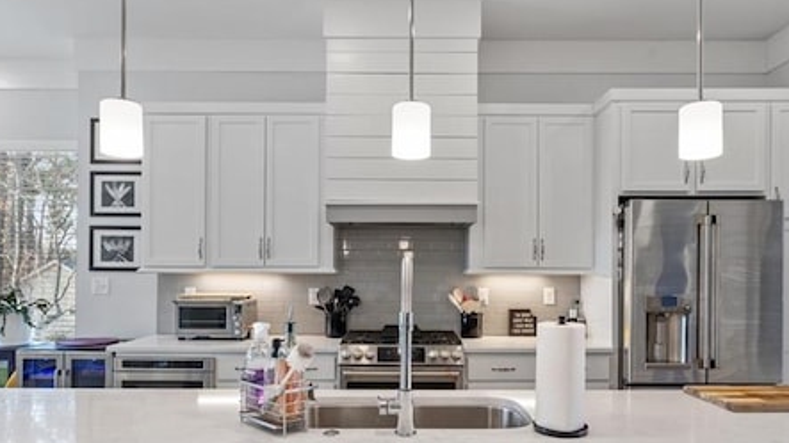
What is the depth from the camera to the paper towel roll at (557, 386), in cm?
151.4
